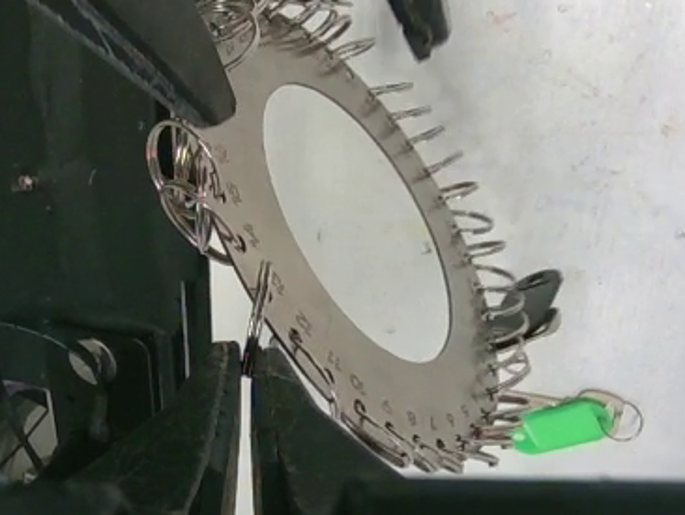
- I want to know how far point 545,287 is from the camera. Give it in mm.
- About 330 mm.
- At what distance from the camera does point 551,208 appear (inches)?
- About 12.6 in.
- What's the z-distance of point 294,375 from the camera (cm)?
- About 12.2 cm.
